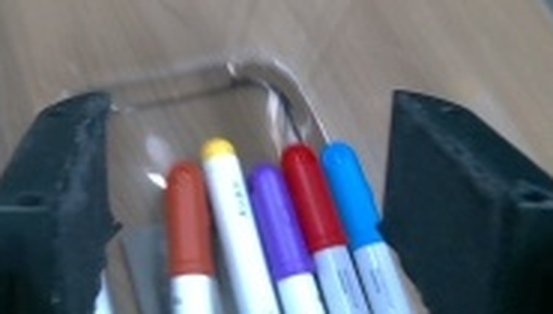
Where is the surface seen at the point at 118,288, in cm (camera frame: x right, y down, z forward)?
(-6.1, 5.0, 24.8)

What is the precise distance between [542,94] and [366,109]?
0.096 metres

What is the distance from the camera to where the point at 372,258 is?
26.1cm

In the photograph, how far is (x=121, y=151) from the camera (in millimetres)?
272

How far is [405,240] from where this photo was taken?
0.326ft

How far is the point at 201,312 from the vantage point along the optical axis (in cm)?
22.9

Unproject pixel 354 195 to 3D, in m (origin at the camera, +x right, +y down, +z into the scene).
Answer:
(0.030, 0.015, 0.268)

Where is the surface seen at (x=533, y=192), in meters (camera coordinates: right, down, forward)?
(0.028, 0.004, 0.077)

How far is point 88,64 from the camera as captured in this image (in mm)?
286

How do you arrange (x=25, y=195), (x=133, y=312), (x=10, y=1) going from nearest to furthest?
(x=25, y=195) < (x=10, y=1) < (x=133, y=312)

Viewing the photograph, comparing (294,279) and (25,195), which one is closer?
(25,195)

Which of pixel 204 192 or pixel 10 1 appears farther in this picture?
pixel 204 192

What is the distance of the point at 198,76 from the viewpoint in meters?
0.297

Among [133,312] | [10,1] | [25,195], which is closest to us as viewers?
[25,195]

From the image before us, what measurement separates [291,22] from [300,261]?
105 millimetres

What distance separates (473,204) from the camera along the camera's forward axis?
3.20 inches

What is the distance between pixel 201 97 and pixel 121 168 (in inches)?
2.01

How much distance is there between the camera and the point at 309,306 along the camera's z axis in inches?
9.63

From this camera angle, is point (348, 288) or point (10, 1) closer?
point (10, 1)

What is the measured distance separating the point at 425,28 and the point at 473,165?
6.37 inches

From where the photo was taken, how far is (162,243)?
0.260m

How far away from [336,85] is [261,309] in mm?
110

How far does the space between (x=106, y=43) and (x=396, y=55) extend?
125mm
